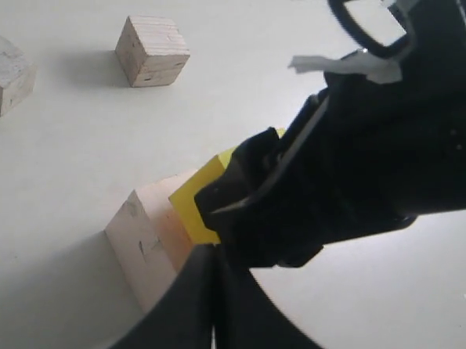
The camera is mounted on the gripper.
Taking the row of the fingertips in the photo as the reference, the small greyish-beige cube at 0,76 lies above it.
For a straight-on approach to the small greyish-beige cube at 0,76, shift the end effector 6.3 in left and 1.4 in up.
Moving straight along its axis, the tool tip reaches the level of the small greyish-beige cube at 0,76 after 7.7 in.
